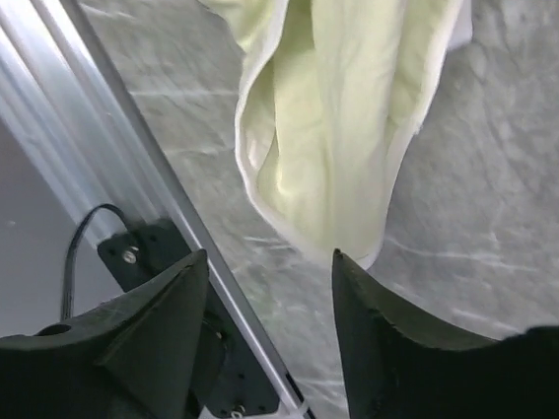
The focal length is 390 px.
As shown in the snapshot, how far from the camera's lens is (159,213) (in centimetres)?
27.6

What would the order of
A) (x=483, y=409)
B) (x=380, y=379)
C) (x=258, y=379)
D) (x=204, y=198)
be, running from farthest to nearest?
(x=258, y=379) → (x=204, y=198) → (x=380, y=379) → (x=483, y=409)

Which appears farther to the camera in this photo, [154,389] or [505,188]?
[505,188]

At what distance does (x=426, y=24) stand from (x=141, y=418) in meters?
0.175

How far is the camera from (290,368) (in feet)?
1.057

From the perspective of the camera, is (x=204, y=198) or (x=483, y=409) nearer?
(x=483, y=409)

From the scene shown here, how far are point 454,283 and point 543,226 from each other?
63 mm

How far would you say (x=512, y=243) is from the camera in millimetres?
232

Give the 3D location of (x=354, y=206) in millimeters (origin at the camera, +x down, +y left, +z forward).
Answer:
(-1, -33, 172)

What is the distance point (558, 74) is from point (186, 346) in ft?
0.687

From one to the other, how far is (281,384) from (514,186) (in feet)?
0.775

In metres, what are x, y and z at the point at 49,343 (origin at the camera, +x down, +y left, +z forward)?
(0.021, 0.035, 0.059)

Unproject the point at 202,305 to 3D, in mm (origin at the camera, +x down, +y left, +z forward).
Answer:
(34, 28, 139)

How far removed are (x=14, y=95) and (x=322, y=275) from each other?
0.240 m

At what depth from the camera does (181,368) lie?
11.2 cm

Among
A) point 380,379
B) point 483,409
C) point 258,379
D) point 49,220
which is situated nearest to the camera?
point 483,409

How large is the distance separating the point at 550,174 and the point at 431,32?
0.363ft

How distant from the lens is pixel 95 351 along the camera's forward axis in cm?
6.1

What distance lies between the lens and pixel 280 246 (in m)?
0.269

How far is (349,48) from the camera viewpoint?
0.522ft

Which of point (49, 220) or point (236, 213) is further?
point (49, 220)

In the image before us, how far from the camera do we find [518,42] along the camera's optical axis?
18.5cm

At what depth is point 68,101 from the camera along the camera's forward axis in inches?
9.87
